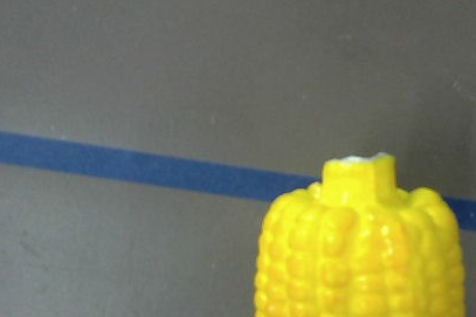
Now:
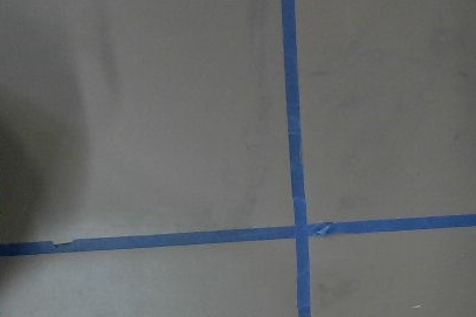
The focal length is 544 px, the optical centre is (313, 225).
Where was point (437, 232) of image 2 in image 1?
[159, 196]
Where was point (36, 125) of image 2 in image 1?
out of view
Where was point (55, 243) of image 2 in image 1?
out of view
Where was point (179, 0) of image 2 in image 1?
out of view
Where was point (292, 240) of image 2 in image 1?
out of view
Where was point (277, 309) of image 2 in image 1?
out of view
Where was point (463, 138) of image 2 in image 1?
out of view
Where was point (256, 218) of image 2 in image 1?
out of view
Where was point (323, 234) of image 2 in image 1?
out of view
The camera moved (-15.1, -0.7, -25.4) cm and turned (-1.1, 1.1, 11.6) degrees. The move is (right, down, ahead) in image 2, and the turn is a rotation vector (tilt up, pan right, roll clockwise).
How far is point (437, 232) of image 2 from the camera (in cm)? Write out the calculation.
In image 1: (159, 196)
Lens distortion: small
Corrected for the turn = (159, 196) rotated by (1.1, -1.1, -11.6) degrees = (144, 218)
Disparity in x = 144 - 437 = -293 px
Pixels from centre = 144 - 313 = -169 px
Depth = (focal length * move right - pixels from centre * move ahead) / disparity = (544 * (-15.1) - (-169) * (-25.4)) / (-293) = (-8214.4 - 4292.6) / (-293) = -12507 / (-293) = 42.7 cm
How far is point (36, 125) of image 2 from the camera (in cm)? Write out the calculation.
In image 1: out of view, so can't triangulate
Depth by eye ~ 39.6 cm
